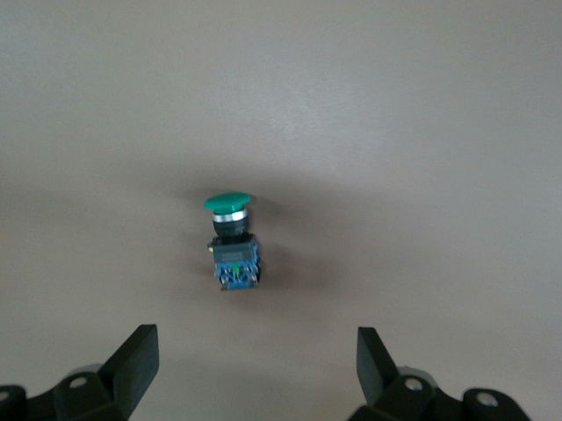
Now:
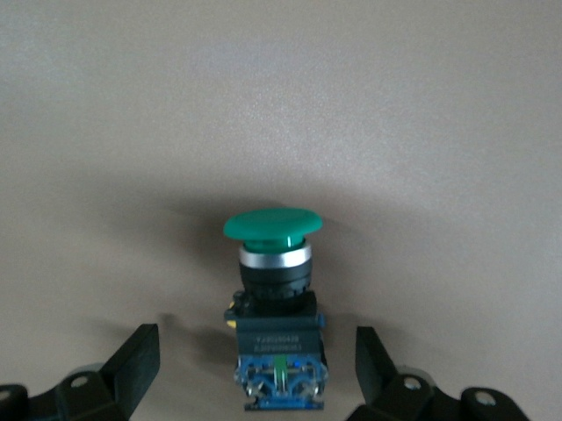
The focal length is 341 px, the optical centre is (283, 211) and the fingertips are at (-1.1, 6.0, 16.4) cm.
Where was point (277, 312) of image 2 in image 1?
[232, 242]
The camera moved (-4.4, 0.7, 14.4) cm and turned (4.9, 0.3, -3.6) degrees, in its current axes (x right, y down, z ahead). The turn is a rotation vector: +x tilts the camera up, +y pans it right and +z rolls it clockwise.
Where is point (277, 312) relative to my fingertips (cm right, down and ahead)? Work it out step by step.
In image 1: (232, 242)
Lens distortion: small
With the camera's turn undone = (232, 242) rotated by (-4.9, -0.3, 3.6) degrees = (227, 268)
Shift in x = 227 - 277 = -50 px
Pixels from centre = 227 - 283 = -56 px
Depth = (focal length · move right - pixels from centre · move ahead) / shift = (341 · (-4.4) - (-56) · 14.4) / (-50) = (-1500.4 - (-806.4)) / (-50) = -694 / (-50) = 13.9 cm
Right of the camera = (x - centre x) · depth / focal length = (277 - 283) · 13.9 / 341 = -0.2 cm
Down from the camera = (y - centre y) · depth / focal length = (312 - 211) · 13.9 / 341 = 4.1 cm
Offset = (right, down, depth) - fingertips = (-0.2, 4.1, 13.9) - (-1.1, 6.0, 16.4) = (0.9, -1.9, -2.5) cm
If I closed now, would that point be between the fingertips? no
